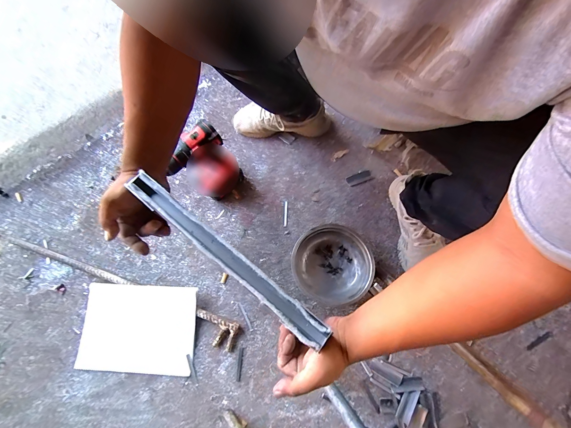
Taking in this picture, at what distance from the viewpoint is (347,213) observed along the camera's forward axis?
76.4 centimetres

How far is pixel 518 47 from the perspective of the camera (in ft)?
0.573

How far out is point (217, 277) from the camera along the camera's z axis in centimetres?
73.3

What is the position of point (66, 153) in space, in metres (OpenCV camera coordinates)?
(-0.681, -0.189, 0.829)

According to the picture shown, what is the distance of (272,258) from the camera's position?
73.9 cm

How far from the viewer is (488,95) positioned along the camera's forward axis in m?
0.225

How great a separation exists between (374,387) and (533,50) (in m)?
0.709

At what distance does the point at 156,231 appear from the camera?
1.572ft

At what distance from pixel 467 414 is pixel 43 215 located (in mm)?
1261

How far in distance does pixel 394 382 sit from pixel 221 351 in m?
0.432

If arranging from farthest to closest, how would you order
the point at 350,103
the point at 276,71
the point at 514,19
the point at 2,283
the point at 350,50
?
the point at 2,283 > the point at 276,71 > the point at 350,103 > the point at 350,50 > the point at 514,19

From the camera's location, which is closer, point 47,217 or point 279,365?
point 279,365

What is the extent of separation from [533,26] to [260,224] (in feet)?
2.166

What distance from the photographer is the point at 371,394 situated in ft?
2.100

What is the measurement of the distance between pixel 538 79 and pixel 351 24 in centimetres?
14.4

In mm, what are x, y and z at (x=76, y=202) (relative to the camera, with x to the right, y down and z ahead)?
(-634, -35, 807)

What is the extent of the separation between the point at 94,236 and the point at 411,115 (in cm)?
86.8

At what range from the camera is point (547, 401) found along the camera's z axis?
0.619m

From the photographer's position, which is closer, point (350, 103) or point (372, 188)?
point (350, 103)

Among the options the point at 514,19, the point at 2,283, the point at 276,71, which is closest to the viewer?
the point at 514,19

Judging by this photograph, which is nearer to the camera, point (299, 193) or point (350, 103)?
point (350, 103)

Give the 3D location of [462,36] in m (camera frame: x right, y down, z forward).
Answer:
(0.126, -0.126, 0.190)

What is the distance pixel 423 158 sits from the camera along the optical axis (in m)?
0.798
